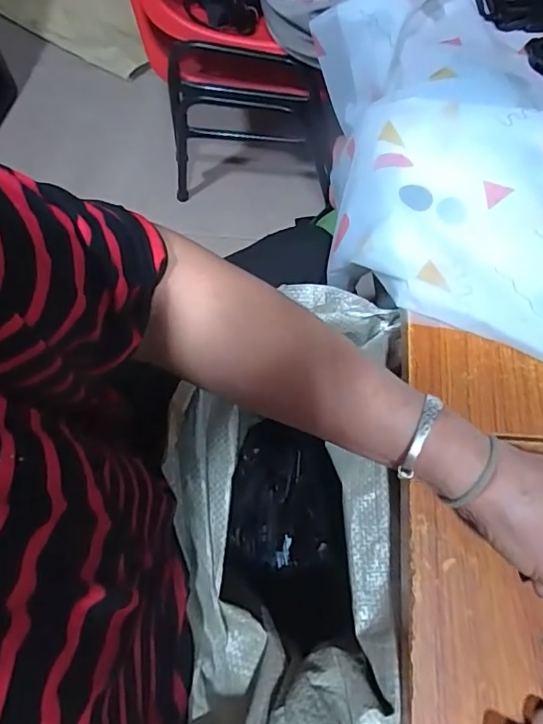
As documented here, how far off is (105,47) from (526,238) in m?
1.286

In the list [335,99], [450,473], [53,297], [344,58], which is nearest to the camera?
[53,297]

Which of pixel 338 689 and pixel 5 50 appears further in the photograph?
pixel 5 50

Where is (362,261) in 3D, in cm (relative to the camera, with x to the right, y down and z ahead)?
(8.1, -9.0, 44.2)

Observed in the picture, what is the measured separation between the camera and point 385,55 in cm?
49.3

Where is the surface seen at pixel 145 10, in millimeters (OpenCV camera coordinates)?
(-203, -562, 776)

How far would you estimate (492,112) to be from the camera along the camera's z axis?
0.433 metres

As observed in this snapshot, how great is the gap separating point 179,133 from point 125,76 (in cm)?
44.6

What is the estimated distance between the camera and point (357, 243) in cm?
45.1

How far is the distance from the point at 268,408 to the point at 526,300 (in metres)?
0.234

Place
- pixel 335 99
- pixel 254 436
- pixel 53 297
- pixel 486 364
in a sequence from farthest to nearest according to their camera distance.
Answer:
1. pixel 254 436
2. pixel 335 99
3. pixel 486 364
4. pixel 53 297

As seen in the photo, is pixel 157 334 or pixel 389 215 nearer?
pixel 157 334

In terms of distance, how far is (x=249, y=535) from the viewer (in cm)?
63.4

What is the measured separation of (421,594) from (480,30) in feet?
1.833

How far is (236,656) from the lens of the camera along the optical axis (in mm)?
468

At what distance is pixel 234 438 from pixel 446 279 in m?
0.229

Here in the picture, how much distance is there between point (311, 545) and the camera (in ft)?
2.186

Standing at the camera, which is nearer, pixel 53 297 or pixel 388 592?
pixel 53 297

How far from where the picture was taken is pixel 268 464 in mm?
691

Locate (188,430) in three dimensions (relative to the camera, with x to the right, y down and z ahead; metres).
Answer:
(-0.066, 0.053, 0.453)

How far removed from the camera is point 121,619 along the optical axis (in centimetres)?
27.4

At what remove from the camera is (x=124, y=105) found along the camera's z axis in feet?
4.266

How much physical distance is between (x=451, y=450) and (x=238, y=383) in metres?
0.127
